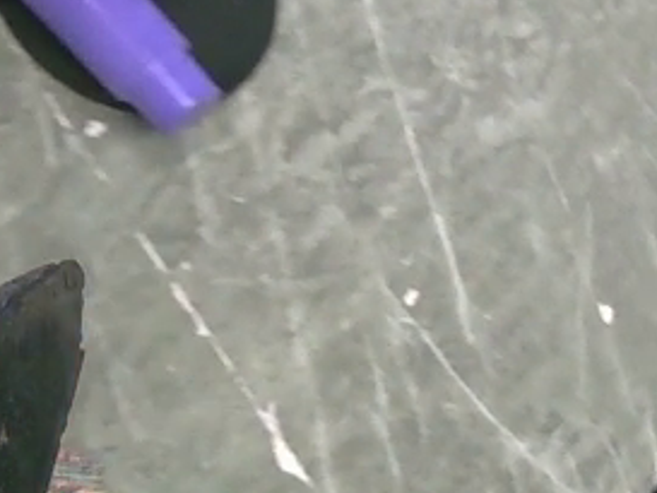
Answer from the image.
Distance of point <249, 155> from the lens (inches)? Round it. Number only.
17
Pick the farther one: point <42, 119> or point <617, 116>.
point <617, 116>
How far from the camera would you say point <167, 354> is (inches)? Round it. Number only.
15
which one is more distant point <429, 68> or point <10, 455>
point <429, 68>
